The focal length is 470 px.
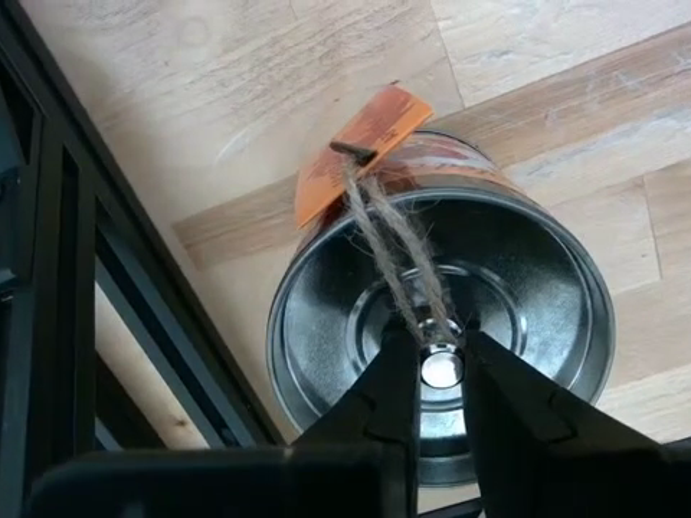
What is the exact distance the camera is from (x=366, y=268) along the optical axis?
95 millimetres

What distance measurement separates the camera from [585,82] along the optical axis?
0.158m

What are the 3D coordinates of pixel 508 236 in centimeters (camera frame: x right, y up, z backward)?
(3.4, 0.5, -9.4)

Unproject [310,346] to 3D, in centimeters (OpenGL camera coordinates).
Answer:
(-0.8, -1.9, -10.5)

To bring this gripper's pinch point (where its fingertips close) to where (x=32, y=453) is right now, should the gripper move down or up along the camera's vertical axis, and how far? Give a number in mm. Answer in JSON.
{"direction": "down", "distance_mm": 24}

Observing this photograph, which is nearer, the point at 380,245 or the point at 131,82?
the point at 380,245

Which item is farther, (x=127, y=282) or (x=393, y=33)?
(x=127, y=282)

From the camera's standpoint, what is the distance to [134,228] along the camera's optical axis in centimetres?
18.9

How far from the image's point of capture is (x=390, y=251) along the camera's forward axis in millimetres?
91

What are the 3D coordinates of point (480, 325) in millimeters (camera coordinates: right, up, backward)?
(29, -14, -98)

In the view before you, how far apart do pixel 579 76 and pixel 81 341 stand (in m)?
0.181

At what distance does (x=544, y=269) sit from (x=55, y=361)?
124 millimetres

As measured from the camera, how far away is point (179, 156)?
0.184 meters

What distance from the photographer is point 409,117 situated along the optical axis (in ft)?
0.326

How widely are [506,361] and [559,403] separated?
1.7 centimetres

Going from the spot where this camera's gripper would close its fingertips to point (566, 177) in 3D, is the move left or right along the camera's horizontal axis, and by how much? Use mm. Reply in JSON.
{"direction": "right", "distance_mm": 64}

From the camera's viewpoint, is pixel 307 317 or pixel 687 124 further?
pixel 687 124

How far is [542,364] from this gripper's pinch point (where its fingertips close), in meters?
0.024

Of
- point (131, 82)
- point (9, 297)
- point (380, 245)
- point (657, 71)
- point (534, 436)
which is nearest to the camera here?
point (534, 436)

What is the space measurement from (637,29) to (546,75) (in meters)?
0.033

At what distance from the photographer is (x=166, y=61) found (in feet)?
0.562

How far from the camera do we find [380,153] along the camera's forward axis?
0.097 meters

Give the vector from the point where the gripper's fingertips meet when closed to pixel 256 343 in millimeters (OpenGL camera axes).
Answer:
(-60, -17, -105)

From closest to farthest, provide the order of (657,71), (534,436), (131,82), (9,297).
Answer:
1. (534,436)
2. (9,297)
3. (657,71)
4. (131,82)

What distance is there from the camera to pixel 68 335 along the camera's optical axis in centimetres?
13.7

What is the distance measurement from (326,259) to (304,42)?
0.101 meters

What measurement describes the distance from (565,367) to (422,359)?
0.038 metres
